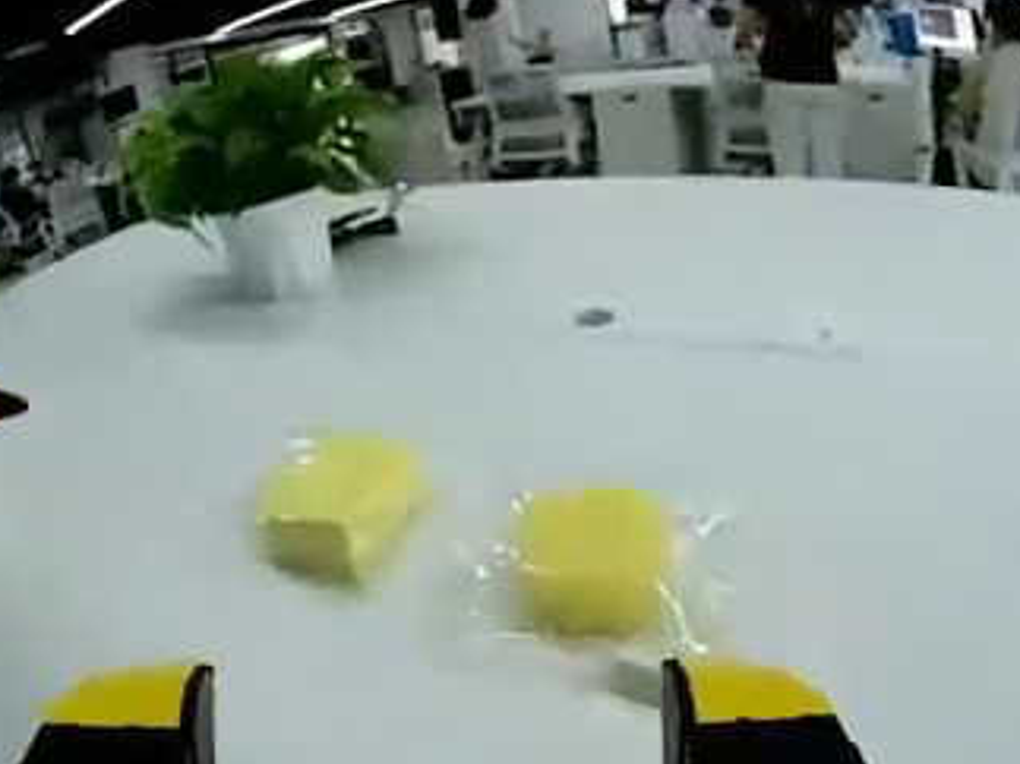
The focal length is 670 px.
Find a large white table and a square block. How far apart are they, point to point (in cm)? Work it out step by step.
Large white table: pixel (939, 453), depth ≈ 33.6 cm
Square block: pixel (339, 497), depth ≈ 37.7 cm
Gap across the image ≈ 37.7 cm
Depth gap = 37.7 − 33.6 = 4.1 cm
Total distance = √(gap across the image² + depth gap²) = √(37.7² + 4.1²) = 37.9 cm
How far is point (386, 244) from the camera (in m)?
1.002
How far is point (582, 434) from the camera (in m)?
0.451
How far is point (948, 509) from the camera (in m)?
0.294
